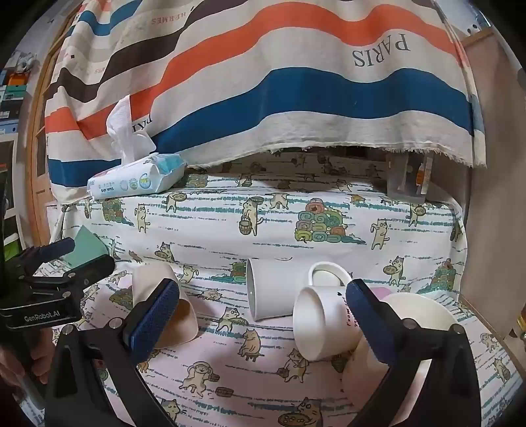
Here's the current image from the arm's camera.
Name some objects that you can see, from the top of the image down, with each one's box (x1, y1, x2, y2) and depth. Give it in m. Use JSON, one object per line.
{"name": "clear plastic container", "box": [386, 152, 434, 204], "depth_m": 0.240}
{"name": "baby wipes pack", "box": [87, 153, 186, 199], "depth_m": 0.297}
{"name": "white mug", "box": [246, 256, 352, 321], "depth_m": 0.216}
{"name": "beige cup", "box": [132, 261, 199, 349], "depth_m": 0.193}
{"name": "white mug", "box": [293, 286, 362, 361], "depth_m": 0.148}

